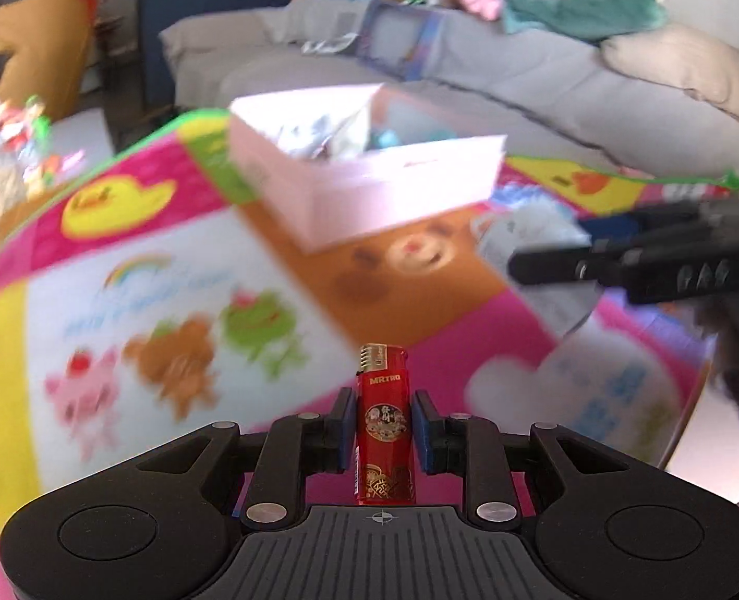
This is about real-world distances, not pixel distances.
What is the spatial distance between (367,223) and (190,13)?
2.15 meters

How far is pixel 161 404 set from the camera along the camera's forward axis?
179 mm

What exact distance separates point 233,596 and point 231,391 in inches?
6.31

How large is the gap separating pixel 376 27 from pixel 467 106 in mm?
700

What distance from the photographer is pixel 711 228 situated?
0.10 meters

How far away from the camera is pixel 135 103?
2.18 m

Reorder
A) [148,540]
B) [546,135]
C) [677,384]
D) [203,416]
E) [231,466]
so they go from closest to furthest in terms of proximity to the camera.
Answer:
[148,540]
[231,466]
[203,416]
[677,384]
[546,135]

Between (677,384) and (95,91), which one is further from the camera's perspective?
(95,91)

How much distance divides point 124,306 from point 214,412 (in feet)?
0.36

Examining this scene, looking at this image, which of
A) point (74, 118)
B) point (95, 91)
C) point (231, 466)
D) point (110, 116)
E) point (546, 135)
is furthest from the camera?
point (95, 91)

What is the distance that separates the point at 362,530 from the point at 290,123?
409 mm

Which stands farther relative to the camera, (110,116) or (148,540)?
(110,116)

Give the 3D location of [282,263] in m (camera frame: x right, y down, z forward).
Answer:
(-0.061, -0.026, 0.270)

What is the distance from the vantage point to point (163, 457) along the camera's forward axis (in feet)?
0.24

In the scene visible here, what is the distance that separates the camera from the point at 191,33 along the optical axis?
1474 millimetres

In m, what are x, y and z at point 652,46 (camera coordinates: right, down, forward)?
(0.676, -0.619, 0.602)

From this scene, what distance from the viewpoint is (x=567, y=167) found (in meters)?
0.54

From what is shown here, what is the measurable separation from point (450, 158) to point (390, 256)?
0.327ft

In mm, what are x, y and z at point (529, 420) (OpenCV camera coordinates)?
(85, 65, 191)

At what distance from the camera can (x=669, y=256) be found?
99 mm

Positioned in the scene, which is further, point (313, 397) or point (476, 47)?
point (476, 47)

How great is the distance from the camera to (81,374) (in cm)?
18.1

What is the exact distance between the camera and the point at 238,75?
3.572 feet
